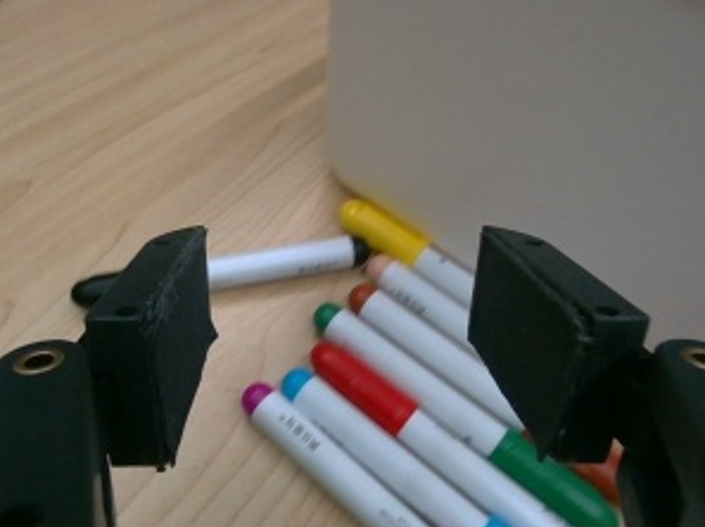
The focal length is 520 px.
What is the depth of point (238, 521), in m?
0.187
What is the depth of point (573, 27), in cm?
13.7
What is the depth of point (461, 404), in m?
0.198
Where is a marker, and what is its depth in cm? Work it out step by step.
Position in the image: (376, 506)
Edges: (340, 501), (365, 473)
Size in pixels = √((365 - 340)² + (501 - 473)²) = 38 px
Actual size ≈ 1.3 cm
Depth = focal length · actual size / size in pixels = 520 · 1.3 / 38 = 17.8 cm
